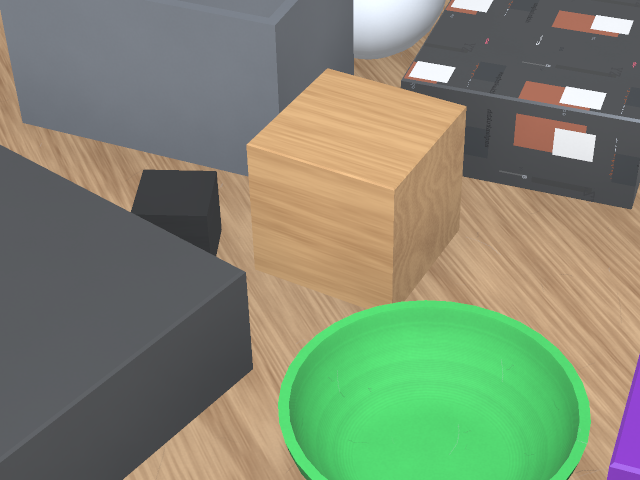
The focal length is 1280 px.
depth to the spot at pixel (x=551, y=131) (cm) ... 45
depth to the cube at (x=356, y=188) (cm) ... 39
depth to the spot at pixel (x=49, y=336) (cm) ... 35
